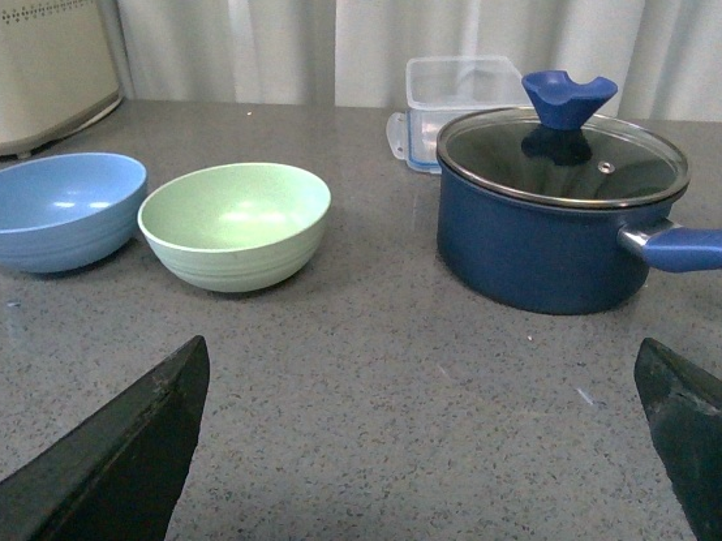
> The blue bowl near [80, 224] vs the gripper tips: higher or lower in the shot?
Higher.
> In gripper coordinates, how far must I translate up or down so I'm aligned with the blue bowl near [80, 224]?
Down: 9.6 cm.
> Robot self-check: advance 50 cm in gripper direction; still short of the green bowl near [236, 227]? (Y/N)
N.
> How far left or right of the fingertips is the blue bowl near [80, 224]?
Left: 20.1 cm.
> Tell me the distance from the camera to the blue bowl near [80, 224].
34.3 cm.
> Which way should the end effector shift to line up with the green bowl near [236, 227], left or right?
Left.
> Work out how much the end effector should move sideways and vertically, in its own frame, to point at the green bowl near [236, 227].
Left: 11.5 cm, down: 13.4 cm.
